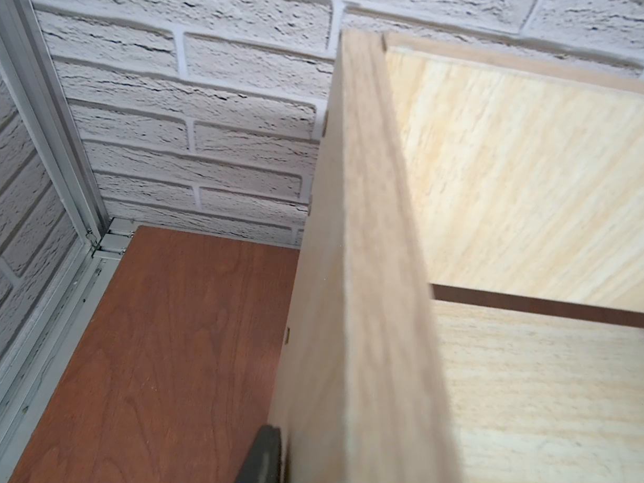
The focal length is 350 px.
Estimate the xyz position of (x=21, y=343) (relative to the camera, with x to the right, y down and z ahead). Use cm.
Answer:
(-35.4, 11.2, 40.9)

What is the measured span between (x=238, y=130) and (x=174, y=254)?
182mm

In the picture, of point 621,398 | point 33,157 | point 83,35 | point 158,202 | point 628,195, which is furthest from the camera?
point 158,202

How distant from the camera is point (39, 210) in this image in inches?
16.48

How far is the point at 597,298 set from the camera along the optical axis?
16.6cm

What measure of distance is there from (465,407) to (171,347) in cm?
33.6

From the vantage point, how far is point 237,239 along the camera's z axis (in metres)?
0.500

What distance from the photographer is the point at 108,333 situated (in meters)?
0.394

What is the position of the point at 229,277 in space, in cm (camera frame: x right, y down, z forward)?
(-12.2, 4.4, 46.0)

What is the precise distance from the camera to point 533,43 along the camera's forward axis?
324mm

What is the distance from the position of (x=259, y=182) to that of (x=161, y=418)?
10.68 inches

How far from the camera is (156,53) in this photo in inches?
13.58

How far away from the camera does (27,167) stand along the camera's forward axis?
1.265ft

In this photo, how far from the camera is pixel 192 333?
0.409m

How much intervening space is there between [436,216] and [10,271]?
47.1 cm

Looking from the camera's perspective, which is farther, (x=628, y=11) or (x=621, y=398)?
(x=628, y=11)

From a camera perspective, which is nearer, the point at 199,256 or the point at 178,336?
the point at 178,336

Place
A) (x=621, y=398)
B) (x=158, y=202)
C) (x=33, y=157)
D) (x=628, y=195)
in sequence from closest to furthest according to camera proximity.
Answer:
(x=628, y=195), (x=621, y=398), (x=33, y=157), (x=158, y=202)

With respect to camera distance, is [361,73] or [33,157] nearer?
[361,73]

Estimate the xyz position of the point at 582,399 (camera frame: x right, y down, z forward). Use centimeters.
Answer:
(12.3, 7.0, 17.1)

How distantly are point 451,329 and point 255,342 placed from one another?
0.286 metres

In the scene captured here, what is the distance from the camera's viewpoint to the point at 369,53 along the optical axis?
0.100 meters

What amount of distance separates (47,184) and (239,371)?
12.58 inches
